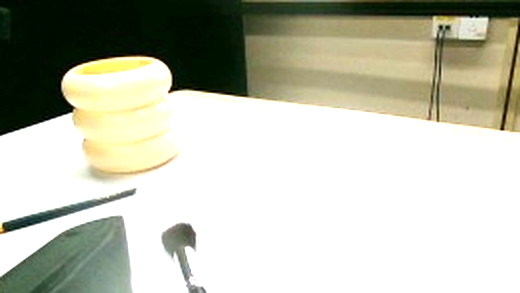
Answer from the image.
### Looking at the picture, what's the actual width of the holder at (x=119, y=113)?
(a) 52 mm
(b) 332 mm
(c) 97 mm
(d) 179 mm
c

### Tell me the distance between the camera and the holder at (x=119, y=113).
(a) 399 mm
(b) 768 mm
a

